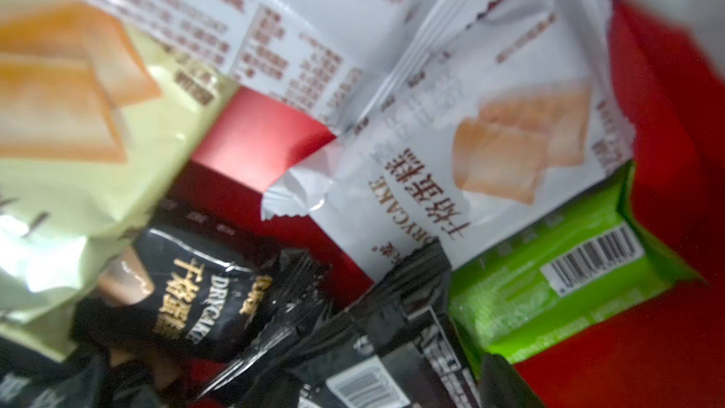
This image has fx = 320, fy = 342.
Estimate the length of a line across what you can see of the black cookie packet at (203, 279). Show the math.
Real size ≈ 4.1 cm
Opposite edges: (175, 351), (225, 224)
Size in pixels = √((225 − 175)² + (351 − 224)²) = 136 px
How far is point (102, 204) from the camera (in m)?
0.062
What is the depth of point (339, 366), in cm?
9.2
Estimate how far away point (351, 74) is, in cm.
6.3
